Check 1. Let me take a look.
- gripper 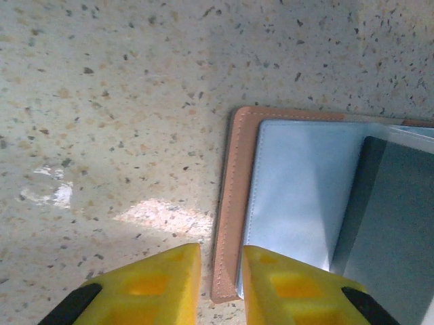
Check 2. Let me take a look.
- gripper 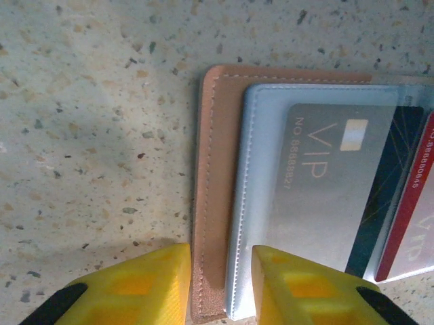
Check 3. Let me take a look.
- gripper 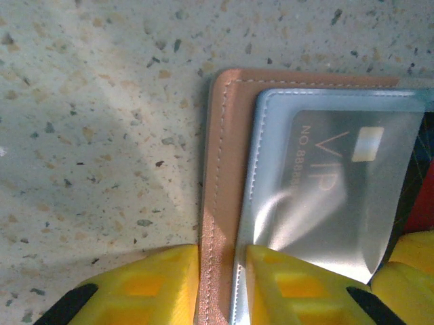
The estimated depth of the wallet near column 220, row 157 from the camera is 7 centimeters.
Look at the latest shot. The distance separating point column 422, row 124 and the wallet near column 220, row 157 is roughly 6 centimeters.
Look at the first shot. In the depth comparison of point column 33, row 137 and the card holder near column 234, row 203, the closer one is point column 33, row 137.
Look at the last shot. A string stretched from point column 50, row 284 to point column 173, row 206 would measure 4 centimeters.
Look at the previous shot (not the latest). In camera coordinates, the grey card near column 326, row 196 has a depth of 10 centimeters.
